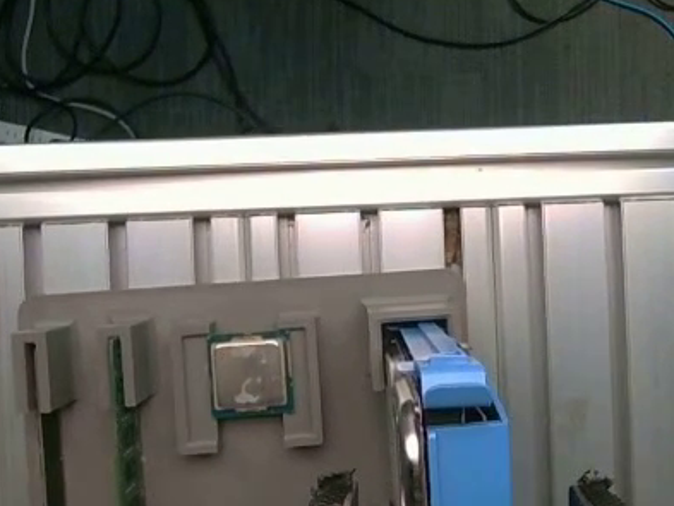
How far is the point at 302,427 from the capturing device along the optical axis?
0.31 m

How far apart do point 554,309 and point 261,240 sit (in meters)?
0.14

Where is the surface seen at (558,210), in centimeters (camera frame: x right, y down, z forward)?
(10.7, -2.1, 32.0)

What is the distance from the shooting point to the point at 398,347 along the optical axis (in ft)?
0.88

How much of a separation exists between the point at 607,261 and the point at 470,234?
69 mm

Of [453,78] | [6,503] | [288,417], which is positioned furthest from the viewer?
[453,78]

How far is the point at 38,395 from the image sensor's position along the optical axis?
0.984 ft

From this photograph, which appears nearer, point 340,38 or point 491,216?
point 491,216

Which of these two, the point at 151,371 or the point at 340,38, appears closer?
the point at 151,371

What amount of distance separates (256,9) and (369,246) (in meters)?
0.94

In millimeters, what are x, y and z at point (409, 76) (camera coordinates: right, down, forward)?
(125, -303, 1153)

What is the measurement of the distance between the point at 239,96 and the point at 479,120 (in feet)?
1.35

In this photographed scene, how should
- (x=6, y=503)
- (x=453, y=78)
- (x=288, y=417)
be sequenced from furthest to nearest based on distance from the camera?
(x=453, y=78) → (x=6, y=503) → (x=288, y=417)

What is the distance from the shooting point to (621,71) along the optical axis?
3.755 feet

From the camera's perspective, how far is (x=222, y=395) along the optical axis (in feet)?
1.01

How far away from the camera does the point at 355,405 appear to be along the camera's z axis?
1.034ft

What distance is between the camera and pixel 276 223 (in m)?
0.33

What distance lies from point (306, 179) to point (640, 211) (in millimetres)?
163

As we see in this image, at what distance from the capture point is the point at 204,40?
1167 millimetres

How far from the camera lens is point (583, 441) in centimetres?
32.1

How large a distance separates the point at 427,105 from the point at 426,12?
0.526ft

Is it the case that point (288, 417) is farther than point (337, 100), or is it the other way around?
point (337, 100)

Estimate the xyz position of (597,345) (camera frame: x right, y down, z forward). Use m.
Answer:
(0.127, 0.045, 0.320)
